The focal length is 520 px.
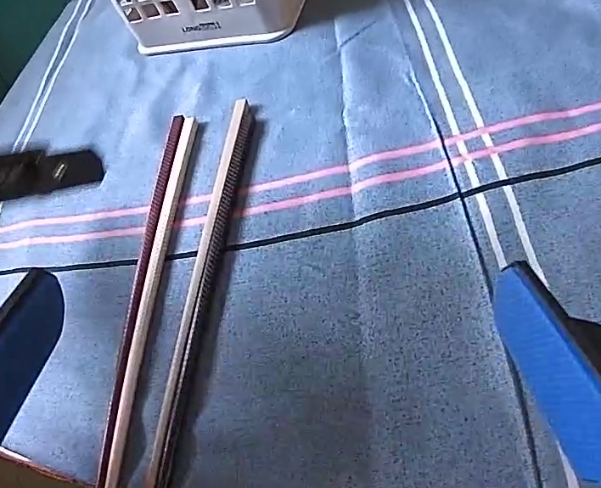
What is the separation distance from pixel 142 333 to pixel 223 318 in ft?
0.132

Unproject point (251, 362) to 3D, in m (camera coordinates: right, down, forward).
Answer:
(-0.020, 0.051, 0.220)

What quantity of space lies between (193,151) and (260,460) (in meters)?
0.186

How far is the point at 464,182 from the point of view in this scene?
0.783 ft

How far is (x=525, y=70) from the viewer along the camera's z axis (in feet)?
0.864

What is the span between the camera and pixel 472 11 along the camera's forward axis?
0.990 ft

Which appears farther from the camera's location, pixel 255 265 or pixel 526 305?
pixel 255 265

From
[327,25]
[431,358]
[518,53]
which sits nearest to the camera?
[431,358]

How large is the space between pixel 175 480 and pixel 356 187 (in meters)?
0.160

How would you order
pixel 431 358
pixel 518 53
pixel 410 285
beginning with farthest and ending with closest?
1. pixel 518 53
2. pixel 410 285
3. pixel 431 358

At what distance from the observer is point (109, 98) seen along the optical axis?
0.365m

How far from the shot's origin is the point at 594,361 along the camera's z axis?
0.262ft

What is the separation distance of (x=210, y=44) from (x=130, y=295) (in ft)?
0.672

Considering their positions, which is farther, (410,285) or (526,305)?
(410,285)

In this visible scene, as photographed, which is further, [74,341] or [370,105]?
[370,105]

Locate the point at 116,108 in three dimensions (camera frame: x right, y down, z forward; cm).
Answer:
(-13.4, -9.5, 35.3)

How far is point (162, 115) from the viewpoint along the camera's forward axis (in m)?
0.334

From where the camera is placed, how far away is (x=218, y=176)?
0.923 ft

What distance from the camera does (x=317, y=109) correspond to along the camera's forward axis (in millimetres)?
295

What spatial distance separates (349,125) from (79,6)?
1.242 feet

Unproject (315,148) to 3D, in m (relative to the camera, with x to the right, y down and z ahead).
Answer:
(0.008, -0.051, 0.278)

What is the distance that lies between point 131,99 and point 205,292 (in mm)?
184

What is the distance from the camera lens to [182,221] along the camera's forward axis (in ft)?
0.902
